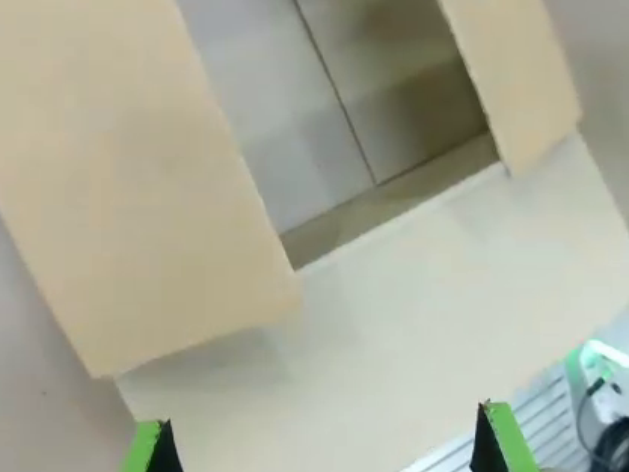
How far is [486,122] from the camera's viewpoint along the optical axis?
0.443 m

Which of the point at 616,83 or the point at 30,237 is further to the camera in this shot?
the point at 616,83

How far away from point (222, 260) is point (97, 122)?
0.083 meters

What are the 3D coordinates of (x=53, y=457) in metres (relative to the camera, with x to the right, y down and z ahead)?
(-0.197, 0.167, 0.359)

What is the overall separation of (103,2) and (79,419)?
29.4cm

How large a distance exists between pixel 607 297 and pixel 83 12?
35.7 centimetres

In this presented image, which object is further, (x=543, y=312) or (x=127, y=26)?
(x=543, y=312)

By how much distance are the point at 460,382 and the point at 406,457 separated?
0.055 meters

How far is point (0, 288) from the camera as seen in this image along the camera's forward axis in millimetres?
335

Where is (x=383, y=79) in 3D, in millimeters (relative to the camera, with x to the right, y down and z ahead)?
(54, -120, 407)

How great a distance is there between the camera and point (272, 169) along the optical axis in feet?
1.273

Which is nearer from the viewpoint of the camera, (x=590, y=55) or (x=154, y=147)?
(x=154, y=147)

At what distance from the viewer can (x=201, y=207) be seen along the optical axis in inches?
9.19

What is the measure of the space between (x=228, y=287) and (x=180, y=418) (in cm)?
9.2

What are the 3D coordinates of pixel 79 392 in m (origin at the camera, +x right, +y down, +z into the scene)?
(-0.170, 0.113, 0.362)

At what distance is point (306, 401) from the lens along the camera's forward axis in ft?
0.966

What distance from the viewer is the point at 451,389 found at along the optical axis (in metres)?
0.311

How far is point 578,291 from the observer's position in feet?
1.104

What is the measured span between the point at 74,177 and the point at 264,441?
17.1 cm

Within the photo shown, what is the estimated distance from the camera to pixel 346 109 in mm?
399

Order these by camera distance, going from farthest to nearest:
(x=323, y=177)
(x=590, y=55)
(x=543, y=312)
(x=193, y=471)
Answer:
(x=590, y=55), (x=323, y=177), (x=543, y=312), (x=193, y=471)

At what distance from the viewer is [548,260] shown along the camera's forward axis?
0.335 metres

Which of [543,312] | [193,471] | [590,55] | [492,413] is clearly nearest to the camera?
[492,413]
